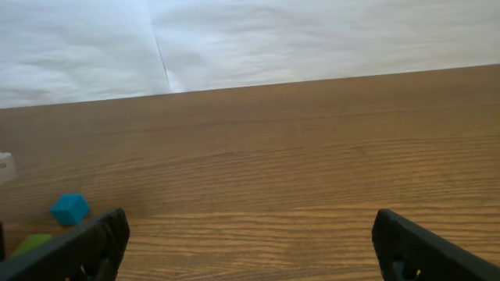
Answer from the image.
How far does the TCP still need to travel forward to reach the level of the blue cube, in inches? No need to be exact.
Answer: About 6 inches along the axis.
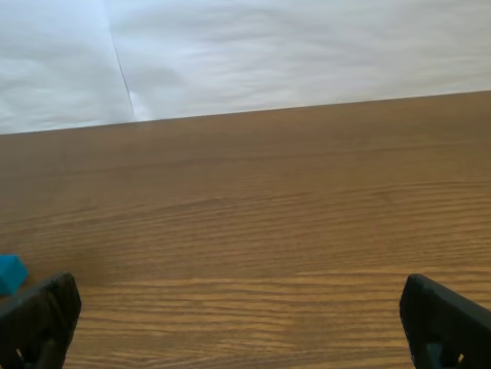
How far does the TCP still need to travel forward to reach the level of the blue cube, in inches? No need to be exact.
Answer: About 6 inches along the axis.
